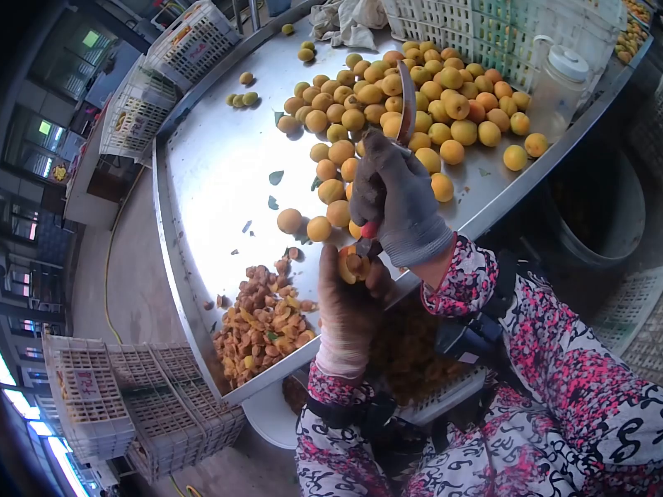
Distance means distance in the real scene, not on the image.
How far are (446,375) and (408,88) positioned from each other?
1.931ft

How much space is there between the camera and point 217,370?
0.475 m

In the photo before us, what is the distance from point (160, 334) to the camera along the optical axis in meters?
1.228

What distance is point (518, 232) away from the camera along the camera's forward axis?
19.06 inches

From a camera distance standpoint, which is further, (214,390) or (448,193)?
(214,390)

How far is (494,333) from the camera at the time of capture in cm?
18.2

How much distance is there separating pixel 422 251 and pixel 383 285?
0.093 m

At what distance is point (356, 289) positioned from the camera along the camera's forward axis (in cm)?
27.5

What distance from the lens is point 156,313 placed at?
48.64 inches

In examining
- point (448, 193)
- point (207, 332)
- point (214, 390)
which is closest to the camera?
point (448, 193)

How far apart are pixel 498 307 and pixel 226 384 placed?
0.516m

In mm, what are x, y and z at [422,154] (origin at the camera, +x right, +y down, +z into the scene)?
(140, -148, 360)

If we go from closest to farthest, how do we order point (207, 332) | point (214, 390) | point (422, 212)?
1. point (422, 212)
2. point (214, 390)
3. point (207, 332)

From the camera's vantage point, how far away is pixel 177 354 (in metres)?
0.944

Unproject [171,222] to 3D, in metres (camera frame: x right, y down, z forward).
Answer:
(-0.467, -0.076, 0.630)

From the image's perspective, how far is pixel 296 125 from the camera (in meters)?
0.504

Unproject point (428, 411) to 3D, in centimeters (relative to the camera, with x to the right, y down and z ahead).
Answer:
(19.6, 34.9, 42.9)

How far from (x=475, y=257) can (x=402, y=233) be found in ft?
0.229

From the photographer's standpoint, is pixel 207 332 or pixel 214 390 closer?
pixel 214 390

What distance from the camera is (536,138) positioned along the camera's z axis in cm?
28.3

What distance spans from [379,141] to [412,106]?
41 millimetres

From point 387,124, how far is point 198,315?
56.6 centimetres
